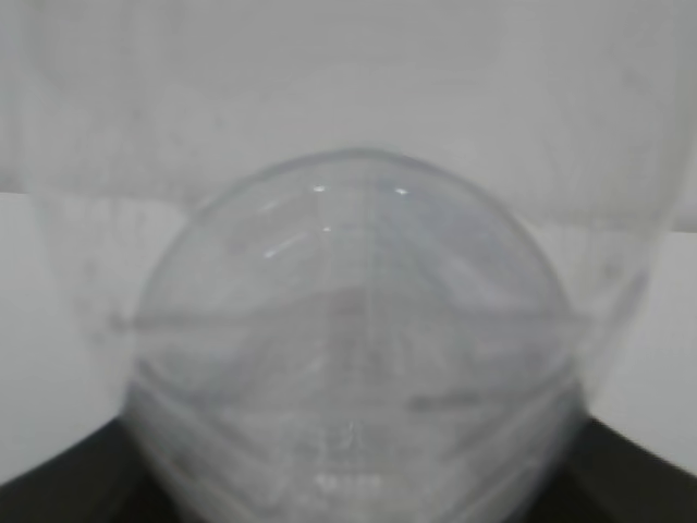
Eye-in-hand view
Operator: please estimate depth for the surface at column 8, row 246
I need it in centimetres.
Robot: 28.3 centimetres
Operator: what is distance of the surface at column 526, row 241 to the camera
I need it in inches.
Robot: 11.6 inches
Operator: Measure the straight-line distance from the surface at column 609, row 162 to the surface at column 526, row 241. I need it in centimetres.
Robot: 6.8 centimetres
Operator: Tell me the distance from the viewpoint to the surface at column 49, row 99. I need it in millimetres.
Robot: 303 millimetres
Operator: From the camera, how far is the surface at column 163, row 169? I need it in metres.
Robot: 0.326 metres
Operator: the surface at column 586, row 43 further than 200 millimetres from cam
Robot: Yes
